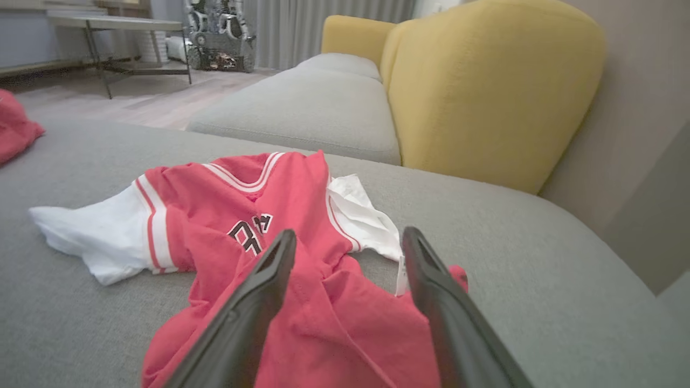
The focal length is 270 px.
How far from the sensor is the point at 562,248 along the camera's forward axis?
33.7 cm

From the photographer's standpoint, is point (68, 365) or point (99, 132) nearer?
point (68, 365)

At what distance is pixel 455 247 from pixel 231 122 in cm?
59.2

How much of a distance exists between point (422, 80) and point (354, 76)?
80.2cm

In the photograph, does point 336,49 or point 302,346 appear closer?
point 302,346

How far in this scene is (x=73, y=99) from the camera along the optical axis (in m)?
1.63

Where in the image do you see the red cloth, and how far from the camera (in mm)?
(215, 215), 262 mm

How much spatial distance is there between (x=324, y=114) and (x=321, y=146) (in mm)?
131

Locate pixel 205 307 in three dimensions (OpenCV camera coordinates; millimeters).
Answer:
(-96, 64, 181)

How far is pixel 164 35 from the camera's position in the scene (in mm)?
2796

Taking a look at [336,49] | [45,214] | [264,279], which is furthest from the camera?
[336,49]

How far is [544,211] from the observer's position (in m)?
0.43

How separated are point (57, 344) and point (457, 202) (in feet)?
1.43

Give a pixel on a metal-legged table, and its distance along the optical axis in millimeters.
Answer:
[107, 24], 1528 millimeters

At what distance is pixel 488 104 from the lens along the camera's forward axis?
1.652 feet

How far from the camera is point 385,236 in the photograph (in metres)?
0.27

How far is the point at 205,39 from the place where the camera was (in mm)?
2837

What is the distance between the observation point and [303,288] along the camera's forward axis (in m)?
0.15

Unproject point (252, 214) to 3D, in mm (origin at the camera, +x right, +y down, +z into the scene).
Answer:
(-91, -1, 261)
